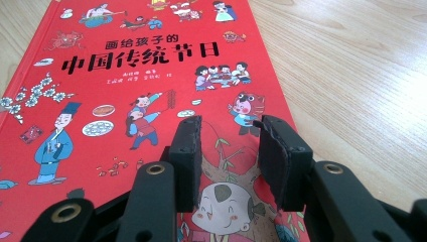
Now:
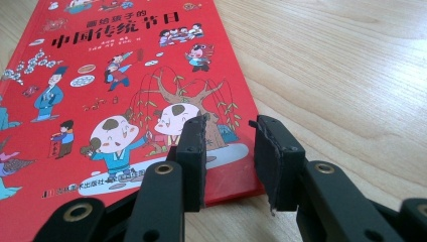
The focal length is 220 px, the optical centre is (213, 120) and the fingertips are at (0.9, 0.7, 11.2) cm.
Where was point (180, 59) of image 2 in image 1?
[223, 114]
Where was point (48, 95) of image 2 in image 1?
[54, 144]
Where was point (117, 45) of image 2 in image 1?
[142, 81]
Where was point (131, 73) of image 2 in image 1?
[160, 125]
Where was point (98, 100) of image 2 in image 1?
[117, 161]
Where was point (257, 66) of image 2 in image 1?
[314, 128]
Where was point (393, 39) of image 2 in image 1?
out of view
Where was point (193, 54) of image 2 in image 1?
[239, 108]
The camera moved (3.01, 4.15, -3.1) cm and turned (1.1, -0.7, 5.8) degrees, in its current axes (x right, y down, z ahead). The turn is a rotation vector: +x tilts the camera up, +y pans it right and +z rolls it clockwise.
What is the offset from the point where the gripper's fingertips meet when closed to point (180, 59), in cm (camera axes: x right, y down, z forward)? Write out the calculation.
In image 1: (223, 114)
Lens distortion: small
With the camera's turn undone = (223, 114) rotated by (-1.1, 0.7, -5.8) degrees = (225, 117)
Disparity in y = 117 − 59 = 58 px
Pixels from centre = 117 − 120 = -3 px
Depth = (focal length × move down − pixels from centre × move ahead) / disparity = (220 × 4.15 − (-3) × (-3.1)) / 58 = (913 − 9.3) / 58 = 903.7 / 58 = 15.6 cm
Right of the camera = (x − centre x) × depth / focal length = (180 − 213) × 15.6 / 220 = -2.3 cm
Down from the camera = (y − centre y) × depth / focal length = (59 − 120) × 15.6 / 220 = -4.3 cm
From the fingertips = (right, down, depth) − fingertips = (-2.3, -4.3, 15.6) − (0.9, 0.7, 11.2) = (-3.2, -5.0, 4.4) cm
Between the fingers? no
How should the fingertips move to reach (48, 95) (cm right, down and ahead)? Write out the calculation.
In image 1: (54, 144)
Lens distortion: small
With the camera's turn undone = (54, 144) rotated by (-1.1, 0.7, -5.8) degrees = (61, 164)
Disparity in y = 164 − 95 = 69 px
Pixels from centre = 164 − 120 = 44 px
Depth = (focal length × move down − pixels from centre × move ahead) / disparity = (220 × 4.15 − 44 × (-3.1)) / 69 = (913 − (-136.4)) / 69 = 1049.4 / 69 = 15.2 cm
Right of the camera = (x − centre x) × depth / focal length = (48 − 213) × 15.2 / 220 = -11.4 cm
Down from the camera = (y − centre y) × depth / focal length = (95 − 120) × 15.2 / 220 = -1.7 cm
From the fingertips = (right, down, depth) − fingertips = (-11.4, -1.7, 15.2) − (0.9, 0.7, 11.2) = (-12.3, -2.4, 4.0) cm
Between the fingers? no
